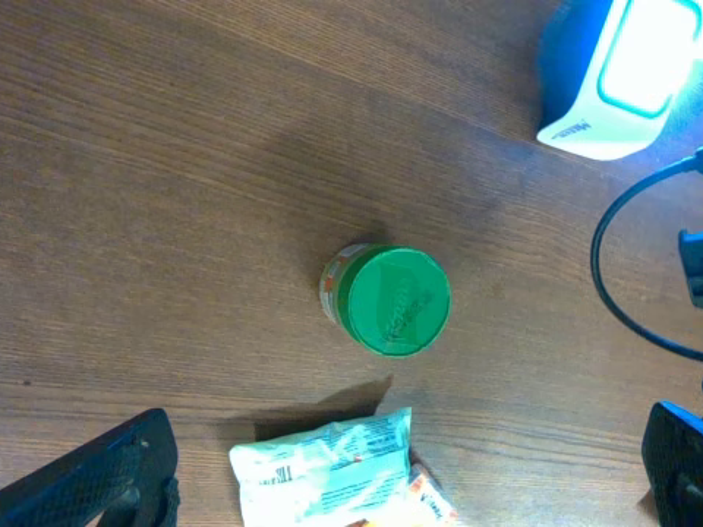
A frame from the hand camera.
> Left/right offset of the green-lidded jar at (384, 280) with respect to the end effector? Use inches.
0.6 to the left
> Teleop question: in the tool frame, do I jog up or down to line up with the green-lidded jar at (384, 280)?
down
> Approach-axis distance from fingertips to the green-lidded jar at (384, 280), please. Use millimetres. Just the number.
173
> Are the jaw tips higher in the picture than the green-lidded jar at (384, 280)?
no
